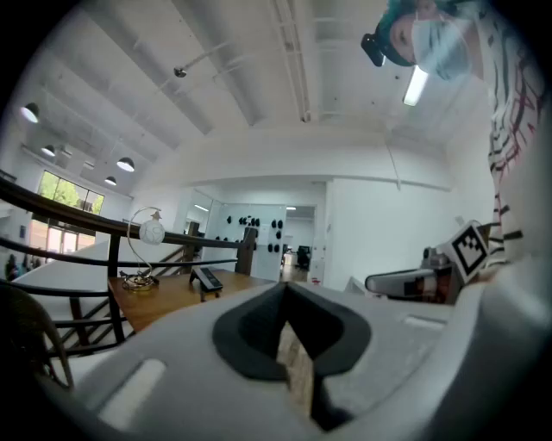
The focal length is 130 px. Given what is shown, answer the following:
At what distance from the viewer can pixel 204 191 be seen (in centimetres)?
395.2

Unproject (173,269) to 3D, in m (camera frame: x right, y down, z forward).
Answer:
(-2.106, 0.979, 2.014)

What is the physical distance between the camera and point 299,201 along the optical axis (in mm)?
4210

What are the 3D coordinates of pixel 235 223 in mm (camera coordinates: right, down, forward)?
(-1671, 161, 4558)

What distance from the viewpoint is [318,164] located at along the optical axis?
2035 millimetres

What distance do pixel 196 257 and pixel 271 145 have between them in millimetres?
4905

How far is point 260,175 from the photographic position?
224.9 cm

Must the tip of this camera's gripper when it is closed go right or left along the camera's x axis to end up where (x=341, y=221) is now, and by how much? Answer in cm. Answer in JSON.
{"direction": "right", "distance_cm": 86.9}

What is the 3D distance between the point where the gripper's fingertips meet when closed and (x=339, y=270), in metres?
1.863

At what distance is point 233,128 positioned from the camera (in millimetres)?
2840

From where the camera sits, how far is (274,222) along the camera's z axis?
167.97 inches

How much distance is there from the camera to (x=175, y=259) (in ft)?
6.734

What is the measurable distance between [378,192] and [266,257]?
3471mm

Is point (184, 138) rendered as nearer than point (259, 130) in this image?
No

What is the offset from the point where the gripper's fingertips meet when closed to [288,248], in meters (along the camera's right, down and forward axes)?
(0.354, 1.596, 7.038)

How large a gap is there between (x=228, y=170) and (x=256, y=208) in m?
2.144

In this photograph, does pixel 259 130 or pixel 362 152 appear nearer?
pixel 362 152

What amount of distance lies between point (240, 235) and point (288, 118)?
3.790m

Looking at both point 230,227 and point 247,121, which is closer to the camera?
point 247,121

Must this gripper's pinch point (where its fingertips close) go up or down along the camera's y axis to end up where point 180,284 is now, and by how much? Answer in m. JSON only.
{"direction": "down", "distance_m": 0.360}

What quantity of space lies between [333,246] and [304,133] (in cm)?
215.0

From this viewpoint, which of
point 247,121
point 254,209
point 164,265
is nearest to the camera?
point 164,265

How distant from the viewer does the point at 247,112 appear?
2.381 metres

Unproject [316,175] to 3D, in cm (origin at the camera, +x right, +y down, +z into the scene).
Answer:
(55.1, -71.2, 201.3)

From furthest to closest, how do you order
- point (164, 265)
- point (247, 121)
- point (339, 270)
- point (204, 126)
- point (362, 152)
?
point (204, 126) > point (247, 121) > point (362, 152) > point (339, 270) > point (164, 265)

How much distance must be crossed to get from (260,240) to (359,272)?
10.472 ft

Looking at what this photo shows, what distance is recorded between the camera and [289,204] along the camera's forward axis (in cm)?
424.1
